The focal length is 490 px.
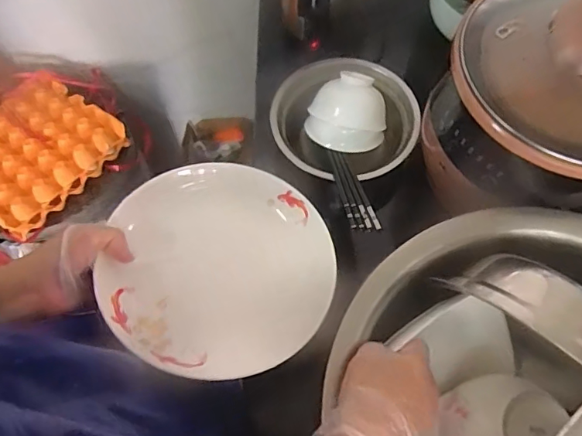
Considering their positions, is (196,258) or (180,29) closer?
(196,258)

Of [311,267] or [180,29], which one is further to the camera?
[180,29]

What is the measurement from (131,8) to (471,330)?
0.912 metres

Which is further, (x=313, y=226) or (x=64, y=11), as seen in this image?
(x=64, y=11)

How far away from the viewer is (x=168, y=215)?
1.714ft

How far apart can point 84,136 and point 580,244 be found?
91.4cm

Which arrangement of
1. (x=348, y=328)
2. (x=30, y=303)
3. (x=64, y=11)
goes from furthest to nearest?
1. (x=64, y=11)
2. (x=348, y=328)
3. (x=30, y=303)

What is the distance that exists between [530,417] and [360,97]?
43.5 centimetres

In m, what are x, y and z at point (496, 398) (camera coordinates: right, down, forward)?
(0.213, 0.188, 0.513)

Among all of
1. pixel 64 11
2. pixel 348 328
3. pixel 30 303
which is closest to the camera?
pixel 30 303

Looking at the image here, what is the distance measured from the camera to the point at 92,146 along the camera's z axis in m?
1.029

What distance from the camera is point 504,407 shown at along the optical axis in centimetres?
50.5

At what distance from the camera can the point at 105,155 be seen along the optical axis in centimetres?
104.3

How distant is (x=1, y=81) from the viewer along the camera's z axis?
110.6 centimetres

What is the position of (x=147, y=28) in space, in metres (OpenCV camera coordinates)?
(-0.313, -0.414, 1.080)

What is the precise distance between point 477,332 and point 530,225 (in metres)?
0.136

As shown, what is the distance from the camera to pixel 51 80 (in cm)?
112.2

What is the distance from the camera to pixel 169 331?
1.558 feet

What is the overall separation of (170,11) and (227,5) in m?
0.124

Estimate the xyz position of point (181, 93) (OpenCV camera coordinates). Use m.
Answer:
(-0.282, -0.320, 1.276)

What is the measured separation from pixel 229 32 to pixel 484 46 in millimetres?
661

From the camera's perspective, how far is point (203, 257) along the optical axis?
520mm

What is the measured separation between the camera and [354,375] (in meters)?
0.425
